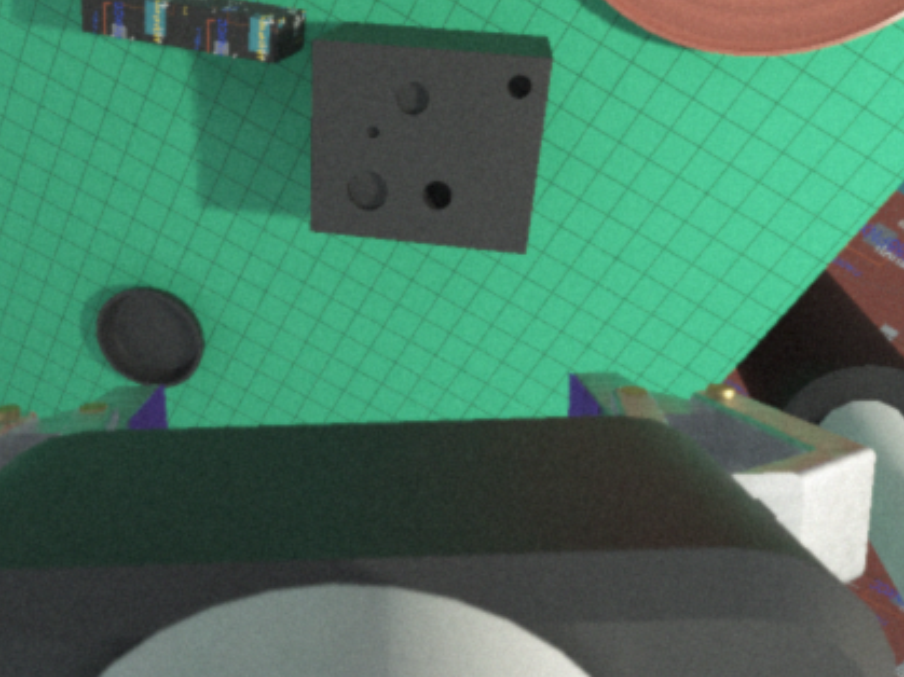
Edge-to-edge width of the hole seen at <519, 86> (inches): 0.4
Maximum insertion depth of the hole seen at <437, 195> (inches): 0.9
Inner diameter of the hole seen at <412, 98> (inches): 0.6
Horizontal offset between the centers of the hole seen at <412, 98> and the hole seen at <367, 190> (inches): 1.9
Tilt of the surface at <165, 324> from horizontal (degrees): 0
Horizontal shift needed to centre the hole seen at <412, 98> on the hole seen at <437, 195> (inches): 1.8
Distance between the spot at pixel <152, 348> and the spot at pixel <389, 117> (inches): 10.1
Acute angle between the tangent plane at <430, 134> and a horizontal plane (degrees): 0
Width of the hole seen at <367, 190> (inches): 0.8
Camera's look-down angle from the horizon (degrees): 62
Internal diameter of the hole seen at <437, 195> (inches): 0.6
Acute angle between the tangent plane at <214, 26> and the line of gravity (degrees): 90
